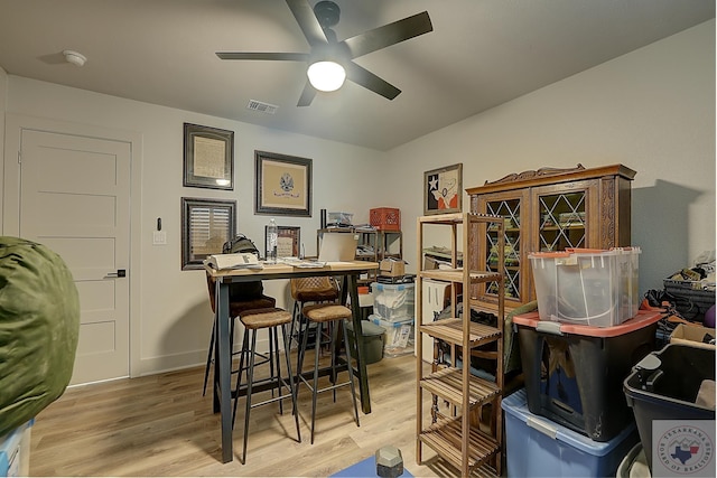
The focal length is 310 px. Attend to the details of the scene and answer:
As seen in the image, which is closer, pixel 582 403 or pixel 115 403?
pixel 582 403

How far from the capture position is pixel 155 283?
118 inches

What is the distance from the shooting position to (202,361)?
10.4 feet

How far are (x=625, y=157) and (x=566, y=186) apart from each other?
570 millimetres

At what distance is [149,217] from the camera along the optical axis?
298cm

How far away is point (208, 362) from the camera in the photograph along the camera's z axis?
7.80 ft

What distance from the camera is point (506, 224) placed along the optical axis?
93.4 inches

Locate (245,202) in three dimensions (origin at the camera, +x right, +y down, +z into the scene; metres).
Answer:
(-1.25, -0.41, 3.42)

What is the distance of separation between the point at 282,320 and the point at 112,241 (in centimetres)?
207

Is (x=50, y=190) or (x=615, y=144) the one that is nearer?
(x=615, y=144)

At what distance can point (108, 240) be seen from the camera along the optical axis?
2.82m

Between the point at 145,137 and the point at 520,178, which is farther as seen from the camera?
the point at 145,137

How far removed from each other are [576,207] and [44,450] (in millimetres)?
3604

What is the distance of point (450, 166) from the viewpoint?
11.2 feet

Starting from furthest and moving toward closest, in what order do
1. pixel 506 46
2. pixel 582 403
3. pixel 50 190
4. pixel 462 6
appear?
pixel 50 190 → pixel 506 46 → pixel 462 6 → pixel 582 403

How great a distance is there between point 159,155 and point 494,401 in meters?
3.44

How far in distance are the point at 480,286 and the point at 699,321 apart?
1.18 m

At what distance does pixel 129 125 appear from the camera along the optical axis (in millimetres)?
2877

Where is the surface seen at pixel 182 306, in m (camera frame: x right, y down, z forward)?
(-1.77, 0.68, 3.11)

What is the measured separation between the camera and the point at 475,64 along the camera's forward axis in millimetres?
2266

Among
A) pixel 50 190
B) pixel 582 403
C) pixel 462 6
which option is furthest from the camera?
pixel 50 190

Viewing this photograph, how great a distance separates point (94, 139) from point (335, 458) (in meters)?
3.24

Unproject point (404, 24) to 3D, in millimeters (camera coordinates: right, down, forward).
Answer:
(226, -1045, 1502)
